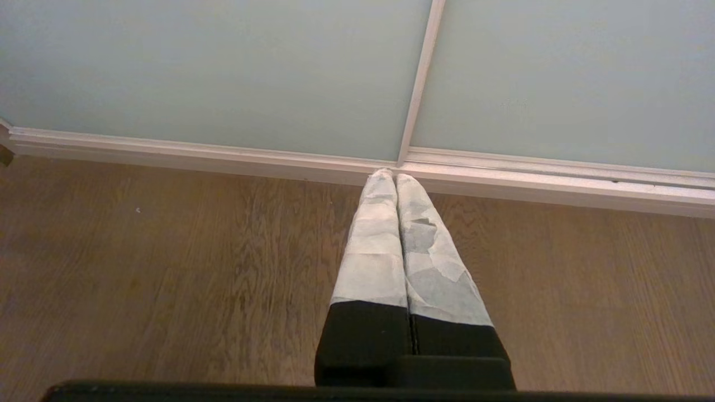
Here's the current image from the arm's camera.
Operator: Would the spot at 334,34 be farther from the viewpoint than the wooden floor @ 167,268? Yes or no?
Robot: no
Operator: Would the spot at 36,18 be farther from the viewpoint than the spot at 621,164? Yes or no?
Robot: no
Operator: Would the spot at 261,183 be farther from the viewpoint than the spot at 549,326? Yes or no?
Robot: yes
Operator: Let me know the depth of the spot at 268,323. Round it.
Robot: ~65 cm
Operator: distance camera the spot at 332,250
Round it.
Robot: ~72 cm
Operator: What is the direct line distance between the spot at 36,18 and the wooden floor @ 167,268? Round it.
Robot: ~43 cm
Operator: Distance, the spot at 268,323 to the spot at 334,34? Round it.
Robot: ~50 cm
